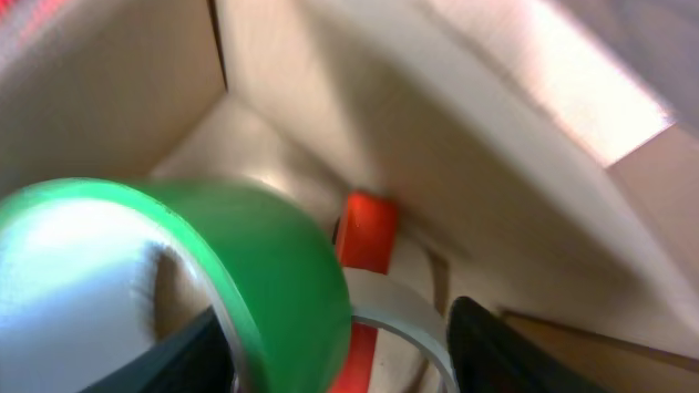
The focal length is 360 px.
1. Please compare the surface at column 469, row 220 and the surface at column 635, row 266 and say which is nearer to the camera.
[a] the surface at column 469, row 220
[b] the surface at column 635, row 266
[b] the surface at column 635, row 266
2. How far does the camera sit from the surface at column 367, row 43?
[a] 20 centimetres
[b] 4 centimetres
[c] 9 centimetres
[c] 9 centimetres
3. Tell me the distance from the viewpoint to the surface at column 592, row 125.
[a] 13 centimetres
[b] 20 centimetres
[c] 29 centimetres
[b] 20 centimetres
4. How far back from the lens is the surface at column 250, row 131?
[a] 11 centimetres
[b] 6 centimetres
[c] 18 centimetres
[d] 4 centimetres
[c] 18 centimetres
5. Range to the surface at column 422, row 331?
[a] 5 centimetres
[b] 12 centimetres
[b] 12 centimetres
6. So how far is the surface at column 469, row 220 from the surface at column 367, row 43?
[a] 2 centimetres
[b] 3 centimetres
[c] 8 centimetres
[c] 8 centimetres
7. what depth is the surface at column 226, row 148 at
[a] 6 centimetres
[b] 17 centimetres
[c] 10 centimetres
[b] 17 centimetres
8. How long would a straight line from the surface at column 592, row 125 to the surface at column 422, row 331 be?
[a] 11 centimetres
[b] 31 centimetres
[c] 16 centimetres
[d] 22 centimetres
[c] 16 centimetres
